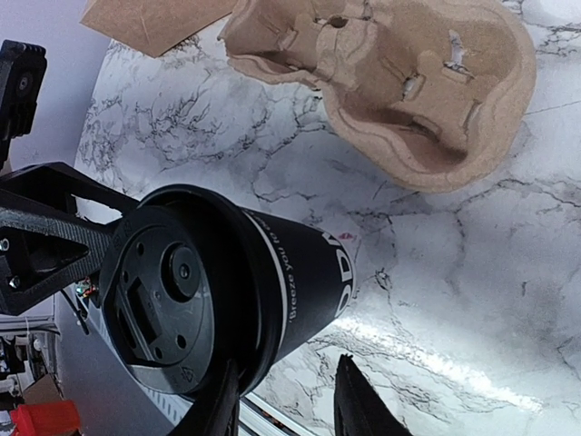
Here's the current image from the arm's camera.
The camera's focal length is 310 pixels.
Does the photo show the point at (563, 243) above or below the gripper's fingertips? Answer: Above
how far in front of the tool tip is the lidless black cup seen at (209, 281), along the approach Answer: 9 millimetres
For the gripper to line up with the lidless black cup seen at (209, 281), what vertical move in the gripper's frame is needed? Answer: 33 millimetres up
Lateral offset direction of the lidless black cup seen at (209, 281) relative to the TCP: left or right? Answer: Left
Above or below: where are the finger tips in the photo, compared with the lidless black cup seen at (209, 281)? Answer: Below
